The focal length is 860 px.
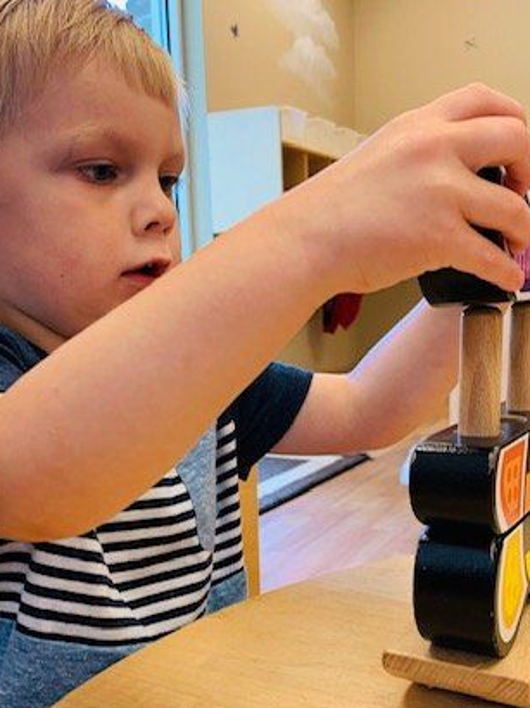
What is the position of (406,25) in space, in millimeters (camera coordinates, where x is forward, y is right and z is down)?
(4313, 693, -1595)

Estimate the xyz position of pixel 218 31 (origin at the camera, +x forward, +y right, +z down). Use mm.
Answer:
(3277, -169, -1177)

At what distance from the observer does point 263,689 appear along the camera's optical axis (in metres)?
0.43

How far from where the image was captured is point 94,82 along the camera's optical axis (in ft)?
1.88

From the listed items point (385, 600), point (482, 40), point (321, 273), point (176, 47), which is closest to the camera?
point (321, 273)

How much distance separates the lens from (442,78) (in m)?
4.25

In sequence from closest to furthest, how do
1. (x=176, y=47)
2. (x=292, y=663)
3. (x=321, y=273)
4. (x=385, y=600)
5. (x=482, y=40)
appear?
(x=321, y=273) → (x=292, y=663) → (x=385, y=600) → (x=176, y=47) → (x=482, y=40)

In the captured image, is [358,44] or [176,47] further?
[358,44]

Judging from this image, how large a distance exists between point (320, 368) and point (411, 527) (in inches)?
70.6

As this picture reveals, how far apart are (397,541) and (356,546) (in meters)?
0.12

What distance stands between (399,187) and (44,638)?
36cm

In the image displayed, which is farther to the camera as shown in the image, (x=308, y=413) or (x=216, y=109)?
(x=216, y=109)

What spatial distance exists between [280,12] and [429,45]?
3.01 feet

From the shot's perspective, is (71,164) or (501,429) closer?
(501,429)

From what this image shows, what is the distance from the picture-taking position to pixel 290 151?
336 centimetres

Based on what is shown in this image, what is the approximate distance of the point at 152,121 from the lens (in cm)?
59

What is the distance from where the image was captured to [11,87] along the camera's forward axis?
0.57 metres

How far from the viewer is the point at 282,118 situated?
317cm

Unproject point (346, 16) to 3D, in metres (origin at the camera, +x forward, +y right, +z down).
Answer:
(4.35, 0.40, -1.65)

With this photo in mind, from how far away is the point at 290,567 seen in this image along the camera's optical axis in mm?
2004

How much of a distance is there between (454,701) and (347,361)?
400 centimetres

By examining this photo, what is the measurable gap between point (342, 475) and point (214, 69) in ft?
5.12

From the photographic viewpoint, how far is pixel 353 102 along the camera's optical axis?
446cm
